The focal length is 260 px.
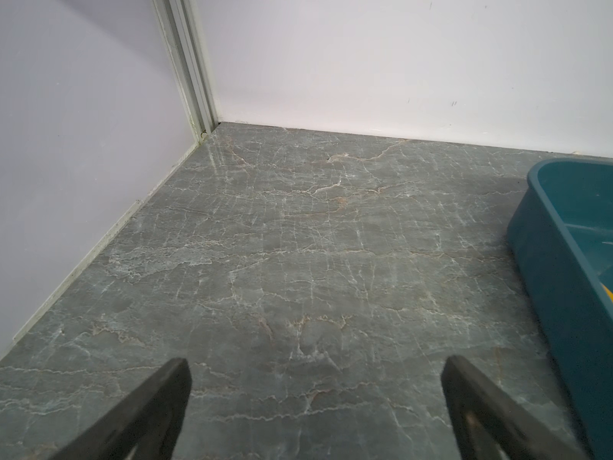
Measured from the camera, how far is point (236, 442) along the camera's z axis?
15.4cm

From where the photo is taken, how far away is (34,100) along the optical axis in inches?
8.75

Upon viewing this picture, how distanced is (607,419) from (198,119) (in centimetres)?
51.5

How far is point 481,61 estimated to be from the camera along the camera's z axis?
13.33 inches

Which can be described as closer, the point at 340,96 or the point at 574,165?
the point at 574,165

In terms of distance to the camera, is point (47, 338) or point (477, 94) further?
point (477, 94)

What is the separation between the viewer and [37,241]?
0.748ft

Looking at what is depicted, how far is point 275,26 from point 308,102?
0.337ft

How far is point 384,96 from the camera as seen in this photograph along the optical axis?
38.5 cm

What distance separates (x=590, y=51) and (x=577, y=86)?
3.8 cm

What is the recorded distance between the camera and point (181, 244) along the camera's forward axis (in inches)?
10.08

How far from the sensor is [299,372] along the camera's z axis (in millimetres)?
177

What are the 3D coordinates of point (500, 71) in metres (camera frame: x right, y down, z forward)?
(0.261, -0.200, 0.341)

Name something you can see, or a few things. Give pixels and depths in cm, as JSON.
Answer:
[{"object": "blue tub", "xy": [576, 279], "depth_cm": 15.2}]

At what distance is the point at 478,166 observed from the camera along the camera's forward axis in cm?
33.5

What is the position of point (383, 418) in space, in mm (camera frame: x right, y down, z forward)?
(47, 107, 159)

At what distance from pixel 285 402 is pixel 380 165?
0.897 feet

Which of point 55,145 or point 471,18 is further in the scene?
point 471,18
